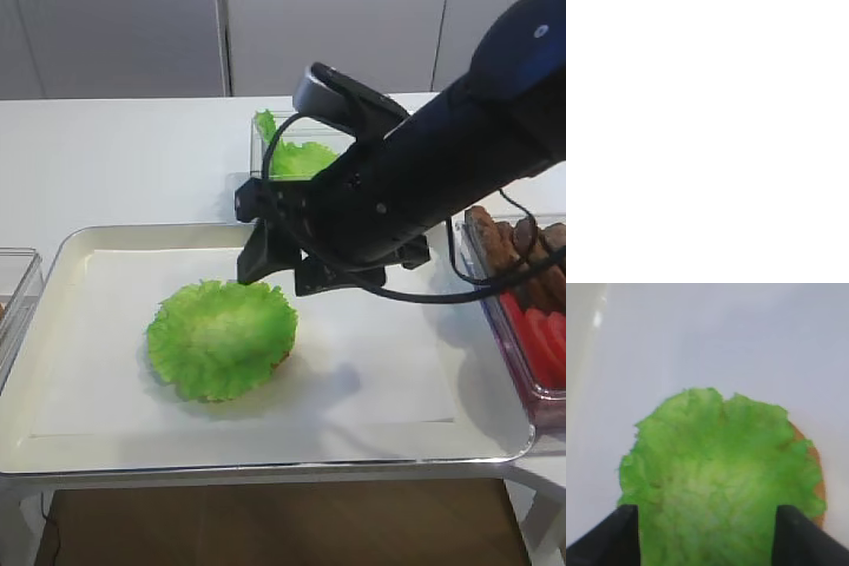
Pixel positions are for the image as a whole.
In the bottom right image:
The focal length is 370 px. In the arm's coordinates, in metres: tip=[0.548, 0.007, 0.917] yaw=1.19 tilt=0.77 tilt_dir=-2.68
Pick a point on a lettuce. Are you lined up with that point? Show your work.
Lettuce: at (717, 506)
Spot straight below the gripper: (755, 526)
Error right in the image ≈ -0.015 m
Error up in the image ≈ 0.007 m
Image right, in the arm's axes = (cos(yaw), sin(yaw)) = (cos(1.19), sin(1.19)) = (0.372, 0.928)
Image up, in the arm's axes = (-sin(yaw), cos(yaw)) = (-0.928, 0.372)
Move = error right × image right + error up × image up = -0.015 × (0.372, 0.928) + 0.007 × (-0.928, 0.372) = (-0.012, -0.011) m
New position = tip + move = (0.548, 0.007) + (-0.012, -0.011) = (0.536, -0.004) m
Length of the move = √((-0.012)² + (-0.011)²) = 0.016 m
Lined up (within 0.02 m)? 0.016 < 0.02, so yes
